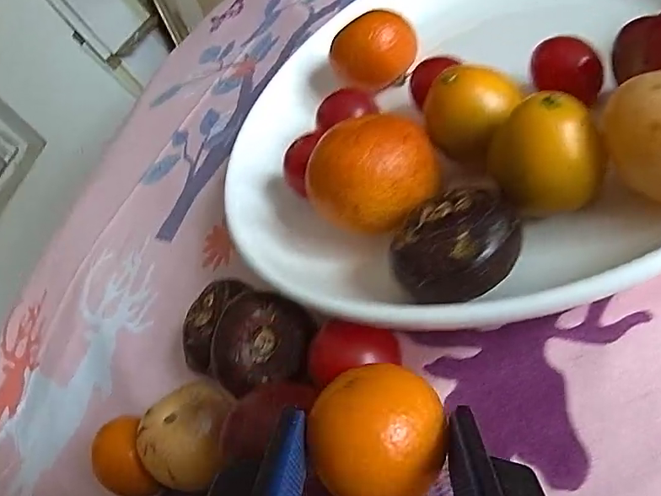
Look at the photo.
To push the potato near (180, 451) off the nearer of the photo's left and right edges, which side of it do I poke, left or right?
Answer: right
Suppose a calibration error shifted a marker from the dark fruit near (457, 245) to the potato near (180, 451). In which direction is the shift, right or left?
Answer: left
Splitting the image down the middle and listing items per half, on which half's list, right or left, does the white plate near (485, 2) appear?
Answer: right
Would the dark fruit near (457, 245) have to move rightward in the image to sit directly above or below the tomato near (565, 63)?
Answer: yes
